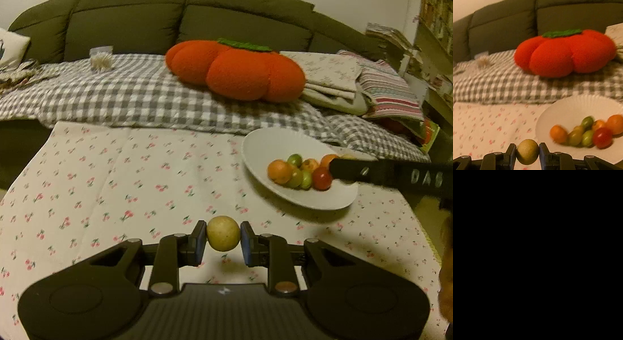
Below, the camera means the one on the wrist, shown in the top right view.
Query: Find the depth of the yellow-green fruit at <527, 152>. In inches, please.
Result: The depth is 4.6in.
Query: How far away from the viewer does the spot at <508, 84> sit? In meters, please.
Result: Approximately 0.478m.
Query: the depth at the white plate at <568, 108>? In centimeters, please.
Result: 34.4cm from the camera.
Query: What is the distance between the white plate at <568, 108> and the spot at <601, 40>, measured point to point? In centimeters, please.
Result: Somewhere around 24.1cm.
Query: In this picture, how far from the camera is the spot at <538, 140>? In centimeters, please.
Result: Somewhere near 26.0cm.
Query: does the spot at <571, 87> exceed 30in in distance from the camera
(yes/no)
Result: no
